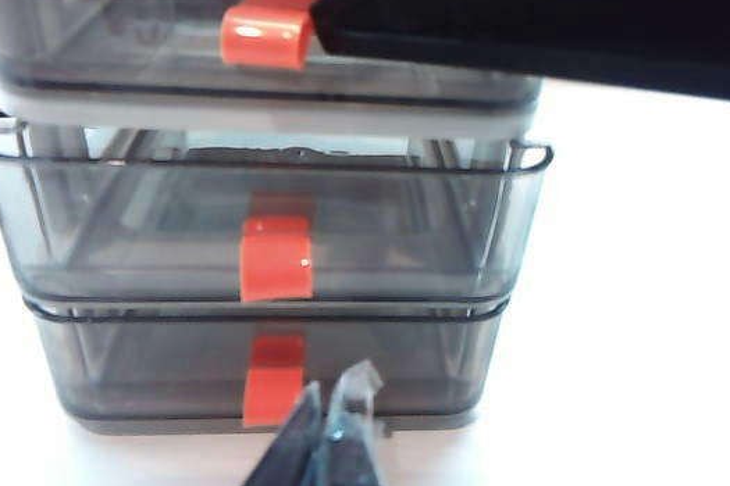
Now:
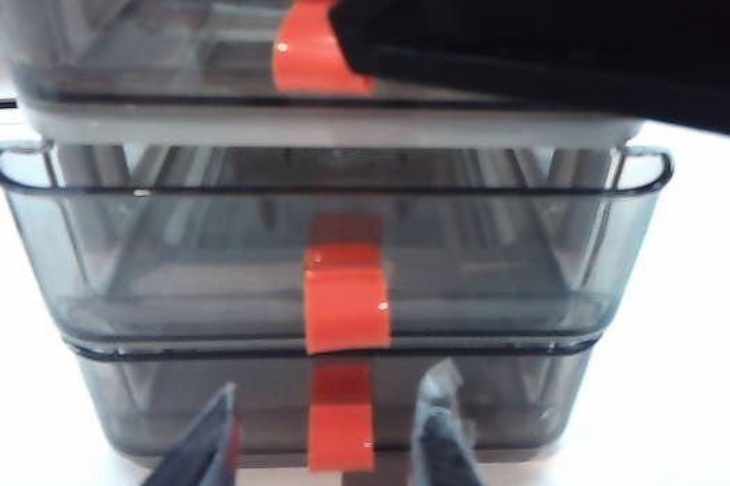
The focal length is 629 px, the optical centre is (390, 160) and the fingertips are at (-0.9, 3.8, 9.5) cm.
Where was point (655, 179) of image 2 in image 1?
[540, 162]
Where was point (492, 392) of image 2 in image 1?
[416, 359]
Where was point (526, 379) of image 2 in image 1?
[446, 346]
